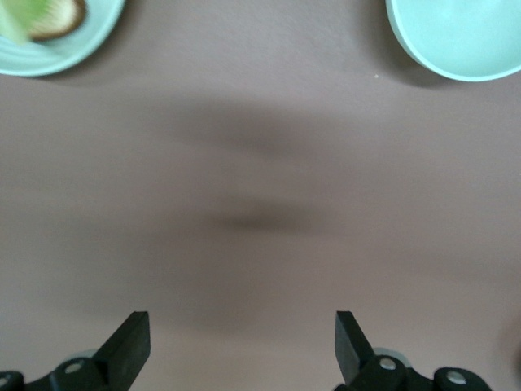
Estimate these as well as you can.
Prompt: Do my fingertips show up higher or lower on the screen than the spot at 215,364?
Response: higher

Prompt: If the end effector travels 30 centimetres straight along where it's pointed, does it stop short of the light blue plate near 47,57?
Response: no

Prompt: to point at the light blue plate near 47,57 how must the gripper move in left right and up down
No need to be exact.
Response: left by 17 centimetres / up by 17 centimetres

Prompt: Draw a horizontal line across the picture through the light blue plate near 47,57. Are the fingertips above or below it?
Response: below

